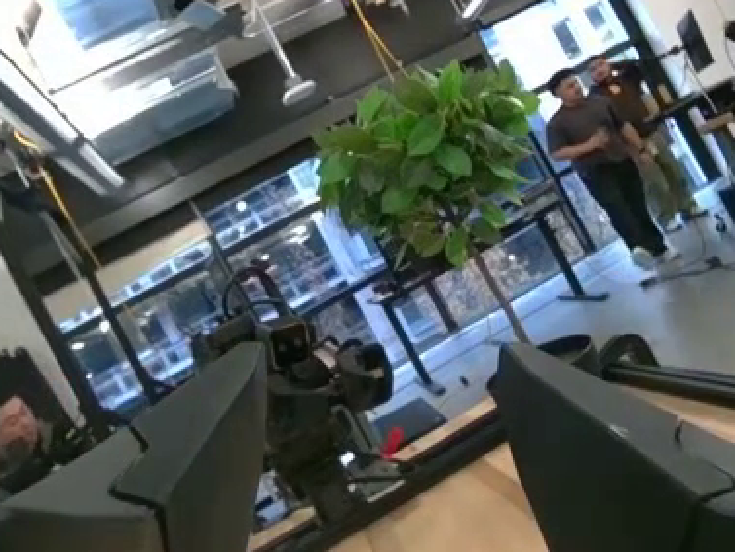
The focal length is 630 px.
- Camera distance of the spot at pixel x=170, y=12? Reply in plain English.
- It's roughly 3.07 metres from the lens.
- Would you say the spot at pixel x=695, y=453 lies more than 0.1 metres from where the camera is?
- no
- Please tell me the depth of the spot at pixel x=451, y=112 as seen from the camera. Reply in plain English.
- Close to 0.56 metres.
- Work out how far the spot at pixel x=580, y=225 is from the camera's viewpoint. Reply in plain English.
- Close to 4.78 metres.
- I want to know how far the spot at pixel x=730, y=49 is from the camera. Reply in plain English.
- About 4.02 metres.
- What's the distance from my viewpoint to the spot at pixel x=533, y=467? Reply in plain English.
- Around 0.10 metres.
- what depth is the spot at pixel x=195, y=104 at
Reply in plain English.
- The camera is 4.42 metres from the spot at pixel x=195, y=104.
